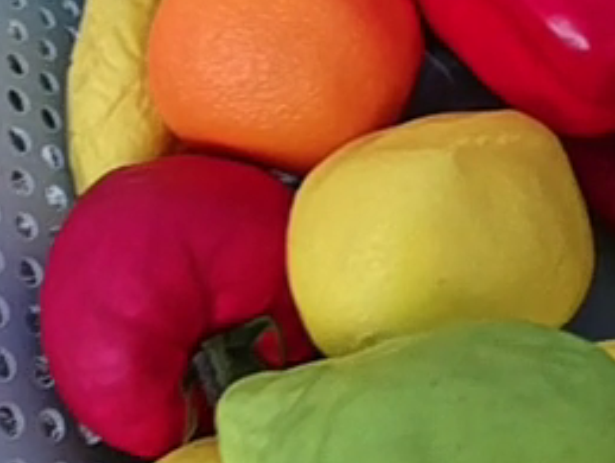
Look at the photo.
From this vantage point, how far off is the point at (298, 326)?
19.8 cm
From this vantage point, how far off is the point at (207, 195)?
19.6 cm
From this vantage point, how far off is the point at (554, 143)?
18.2 cm
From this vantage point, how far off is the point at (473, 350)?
11.4 cm
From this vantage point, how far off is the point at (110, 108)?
23.9 cm
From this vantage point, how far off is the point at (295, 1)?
19.3 cm
